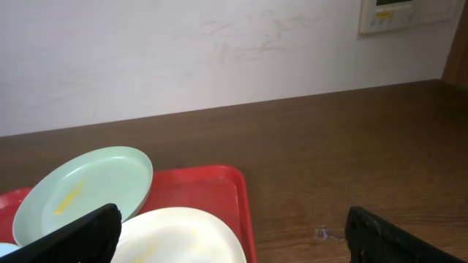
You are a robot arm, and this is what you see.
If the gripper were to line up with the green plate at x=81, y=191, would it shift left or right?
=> left
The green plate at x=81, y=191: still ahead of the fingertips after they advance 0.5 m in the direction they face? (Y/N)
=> N
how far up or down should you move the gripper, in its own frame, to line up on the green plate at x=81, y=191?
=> down 0.169 m
